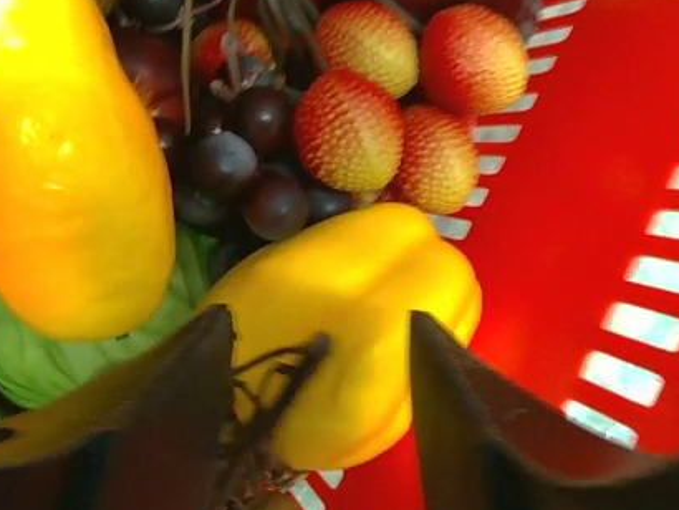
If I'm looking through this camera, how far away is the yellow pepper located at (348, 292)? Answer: Around 18.8 centimetres.
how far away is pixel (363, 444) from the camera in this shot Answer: Around 18.8 centimetres.
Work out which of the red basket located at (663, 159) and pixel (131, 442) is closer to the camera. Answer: Pixel (131, 442).
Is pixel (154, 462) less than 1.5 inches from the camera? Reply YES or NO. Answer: NO.
